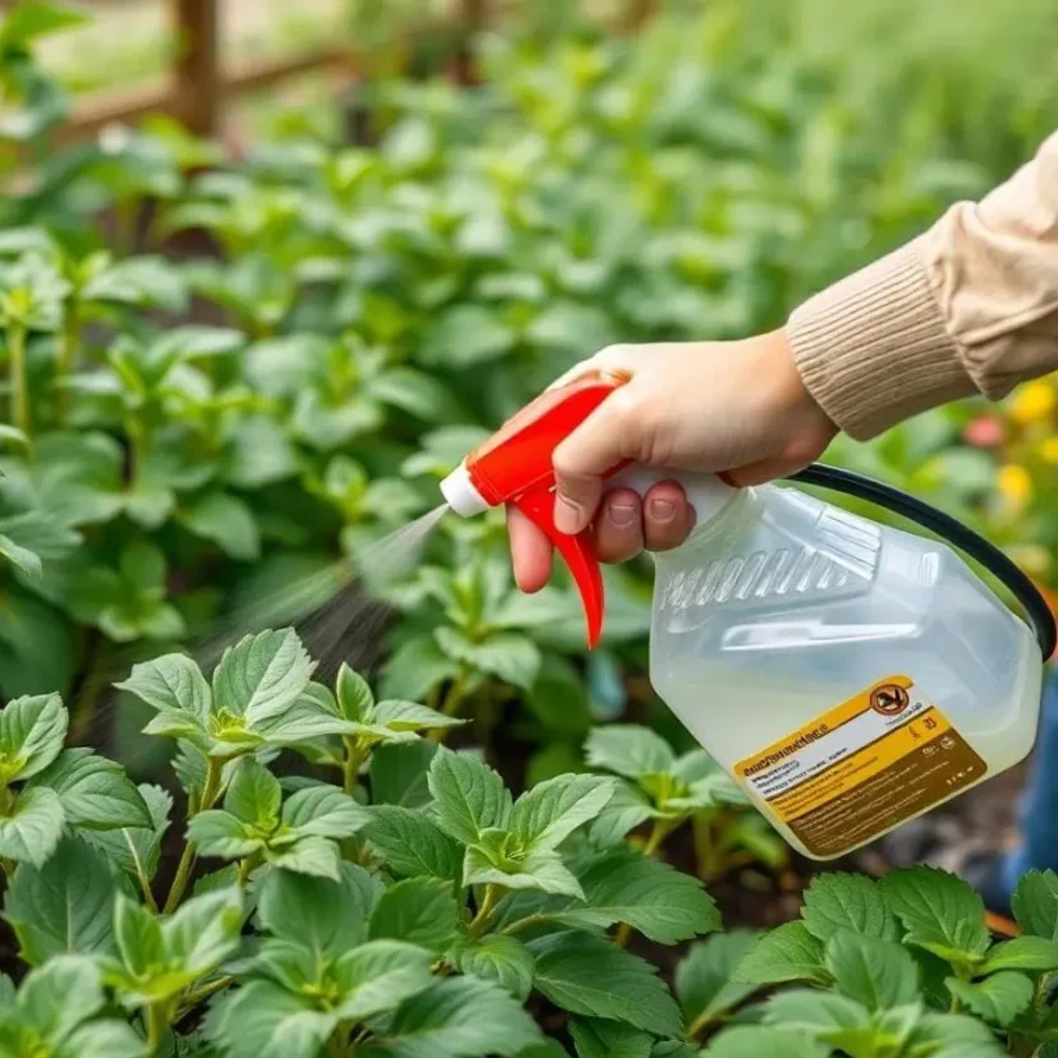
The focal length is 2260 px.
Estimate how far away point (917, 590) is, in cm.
101.8
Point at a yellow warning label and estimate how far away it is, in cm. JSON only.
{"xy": [863, 767], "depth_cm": 100.7}
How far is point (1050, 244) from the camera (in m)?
0.97
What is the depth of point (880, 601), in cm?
101.8
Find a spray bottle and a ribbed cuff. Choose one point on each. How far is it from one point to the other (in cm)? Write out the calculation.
Spray bottle: at (806, 633), depth ~ 102.2 cm
Ribbed cuff: at (877, 347), depth ~ 100.5 cm
Difference across the image ~ 13.1 cm
Depth difference = 102.2 - 100.5 = 1.7 cm
Total distance = sqrt(difference across the image**2 + depth difference**2) = sqrt(13.1**2 + 1.7**2) = 13.2 cm
